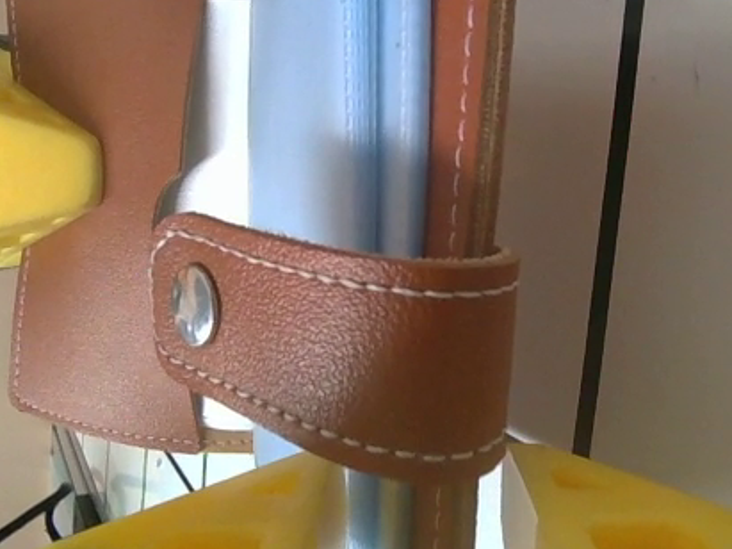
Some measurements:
**How far is it from the fingertips to the blue sleeves near column 339, row 56 in m? Round it. Format: JSON**
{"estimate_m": 0.06}

